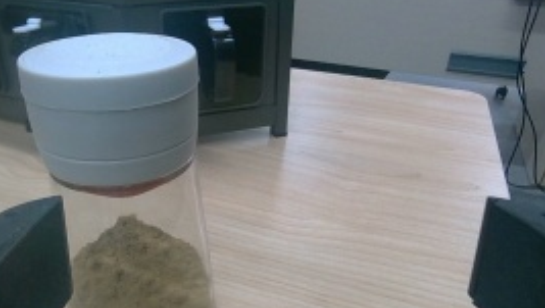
[INFO] range point <201, 290> to the flat-capped jar near <123, 207>: 2.2 in
[INFO] more distant of the flat-capped jar near <123, 207> / point <301, 237>: point <301, 237>
[INFO] 3D distance between point <529, 235> and point <194, 100>: 3.8 in
[INFO] closest to lens, point <529, 235> or point <201, 290>: point <529, 235>
[INFO] point <194, 100> distance from viewpoint: 5.6 in
[INFO] point <437, 3> depth (from camera): 64.9 in
[INFO] dist point <115, 166> to point <437, 3>: 67.7 in
